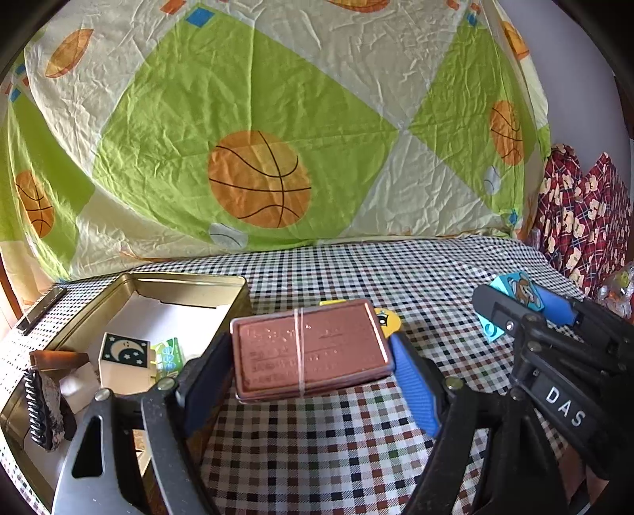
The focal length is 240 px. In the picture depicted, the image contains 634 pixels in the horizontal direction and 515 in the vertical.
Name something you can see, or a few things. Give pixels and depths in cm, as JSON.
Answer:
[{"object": "basketball-print sheet", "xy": [277, 139], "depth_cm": 31.0}, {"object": "blue block", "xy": [515, 285], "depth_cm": 10.8}, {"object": "flat copper-pink tin", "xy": [310, 349], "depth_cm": 10.4}, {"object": "open gold tin box", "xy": [190, 283], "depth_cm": 25.7}, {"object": "green packet", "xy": [170, 355], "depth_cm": 16.8}]

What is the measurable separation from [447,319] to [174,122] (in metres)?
0.45

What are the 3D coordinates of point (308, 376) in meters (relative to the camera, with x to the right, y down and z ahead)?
(0.000, 0.045, 0.097)

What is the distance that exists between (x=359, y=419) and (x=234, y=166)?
1.122 feet

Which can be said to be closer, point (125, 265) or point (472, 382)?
point (472, 382)

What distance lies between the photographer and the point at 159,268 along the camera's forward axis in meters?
0.38

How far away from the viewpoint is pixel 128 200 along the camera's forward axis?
31.3 cm

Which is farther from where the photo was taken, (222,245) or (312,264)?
(222,245)

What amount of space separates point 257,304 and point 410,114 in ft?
1.25

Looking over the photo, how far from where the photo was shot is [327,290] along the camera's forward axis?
307 mm

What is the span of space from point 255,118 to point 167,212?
0.669 feet

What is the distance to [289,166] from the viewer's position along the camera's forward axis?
1.092 feet

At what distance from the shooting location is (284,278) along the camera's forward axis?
0.34 m

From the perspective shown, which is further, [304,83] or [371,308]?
[304,83]

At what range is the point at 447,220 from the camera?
16.49 inches

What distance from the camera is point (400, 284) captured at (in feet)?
1.02

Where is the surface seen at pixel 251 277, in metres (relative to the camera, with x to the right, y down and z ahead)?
(-0.084, 0.010, 0.342)

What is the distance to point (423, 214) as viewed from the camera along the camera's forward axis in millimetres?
407
